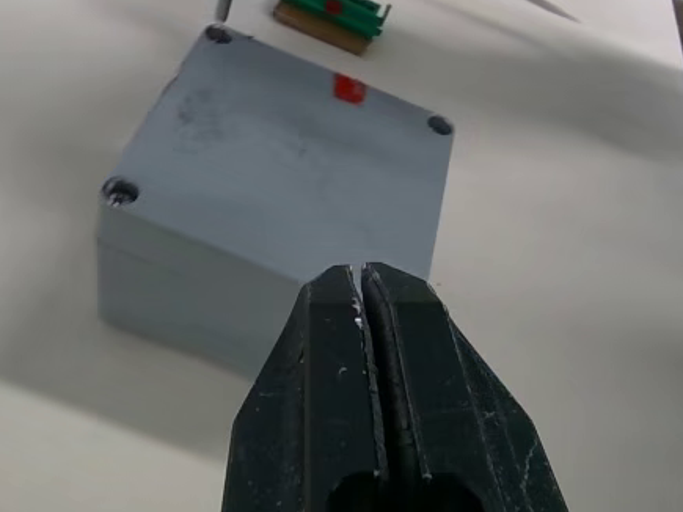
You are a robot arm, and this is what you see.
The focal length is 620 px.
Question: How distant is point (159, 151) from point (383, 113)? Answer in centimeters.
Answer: The distance is about 6 cm.

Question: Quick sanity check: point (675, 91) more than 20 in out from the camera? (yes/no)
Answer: No.

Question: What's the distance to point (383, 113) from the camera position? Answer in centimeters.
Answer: 16 cm from the camera.

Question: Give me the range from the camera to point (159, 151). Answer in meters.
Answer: Somewhere near 0.13 m.

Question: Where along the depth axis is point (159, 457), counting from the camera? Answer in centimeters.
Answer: Estimated at 14 cm.

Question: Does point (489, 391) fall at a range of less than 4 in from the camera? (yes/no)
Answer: Yes.

